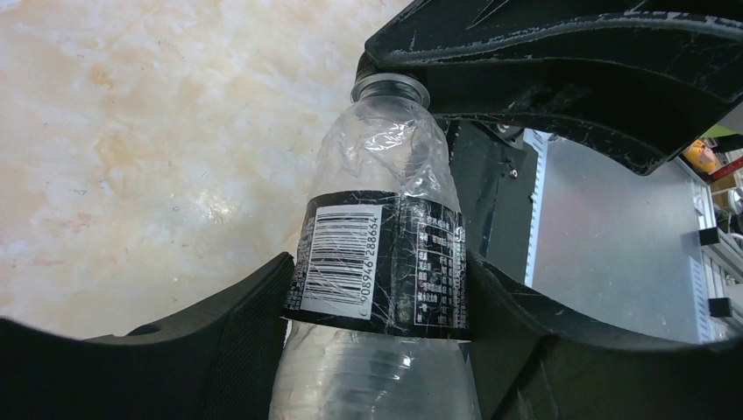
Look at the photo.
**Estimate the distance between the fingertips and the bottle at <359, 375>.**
5.6 cm.

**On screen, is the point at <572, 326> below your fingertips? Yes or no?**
Yes.

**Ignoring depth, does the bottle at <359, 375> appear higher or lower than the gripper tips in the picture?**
Lower.

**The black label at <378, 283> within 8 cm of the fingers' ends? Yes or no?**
Yes.

